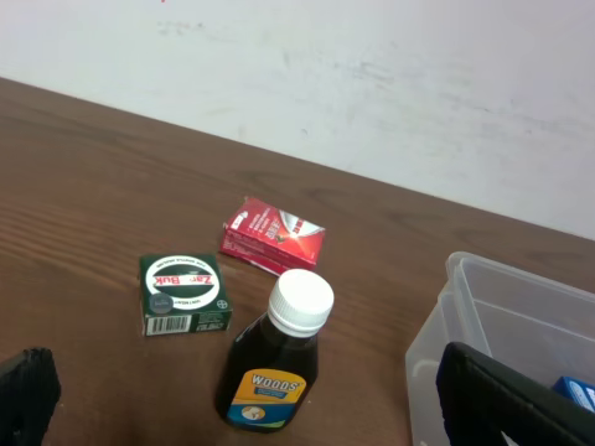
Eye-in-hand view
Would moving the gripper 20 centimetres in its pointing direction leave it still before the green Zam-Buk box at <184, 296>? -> no
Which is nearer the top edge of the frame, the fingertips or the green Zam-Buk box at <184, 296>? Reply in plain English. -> The green Zam-Buk box at <184, 296> is nearer the top of the frame than the fingertips.
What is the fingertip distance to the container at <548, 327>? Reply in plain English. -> About 33.0 centimetres straight-line.
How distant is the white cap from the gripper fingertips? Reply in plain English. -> Distance is 10.5 centimetres.
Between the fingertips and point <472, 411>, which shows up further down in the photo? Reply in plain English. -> Point <472, 411> is further down in the photo.
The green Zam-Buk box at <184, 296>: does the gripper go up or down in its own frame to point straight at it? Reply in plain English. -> Shift down.
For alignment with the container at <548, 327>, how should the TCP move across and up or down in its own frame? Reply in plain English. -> It's 24.3 centimetres to the right and 13.8 centimetres down.
